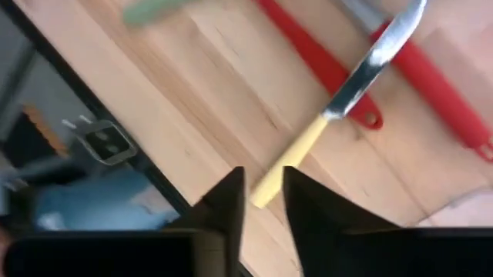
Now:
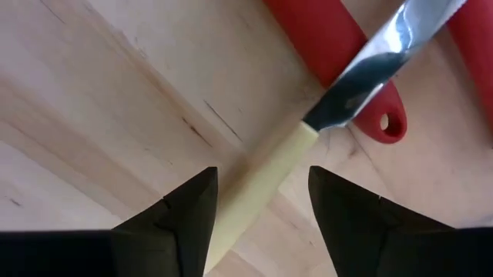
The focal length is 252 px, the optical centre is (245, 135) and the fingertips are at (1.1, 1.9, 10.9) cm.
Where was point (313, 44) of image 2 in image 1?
[326, 75]
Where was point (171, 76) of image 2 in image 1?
[257, 88]
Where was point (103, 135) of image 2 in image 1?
[228, 118]
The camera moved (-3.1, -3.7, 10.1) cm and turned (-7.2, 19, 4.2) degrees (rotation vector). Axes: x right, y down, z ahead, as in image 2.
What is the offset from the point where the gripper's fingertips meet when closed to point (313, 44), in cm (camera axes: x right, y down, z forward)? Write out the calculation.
Same point in image 1: (326, 75)
Lens distortion: small
Without the rotation = (326, 75) rotated by (7.2, -19, -4.2) degrees = (235, 41)
Disparity in x = 235 − 313 = -78 px
Pixels from centre = 235 − 245 = -10 px
Depth = (focal length × move right − pixels from centre × move ahead) ÷ disparity = (252 × (-3.1) − (-10) × 10.1) ÷ (-78) = (-781.2 − (-101)) ÷ (-78) = -680.2 ÷ (-78) = 8.7 cm
Right of the camera = (x − centre x) × depth ÷ focal length = (313 − 245) × 8.7 ÷ 252 = 2.3 cm
Down from the camera = (y − centre y) × depth ÷ focal length = (44 − 135) × 8.7 ÷ 252 = -3.1 cm
From the fingertips = (right, down, depth) − fingertips = (2.3, -3.1, 8.7) − (1.1, 1.9, 10.9) = (1.2, -5.0, -2.2) cm
Would closing now pinch that exact spot? no
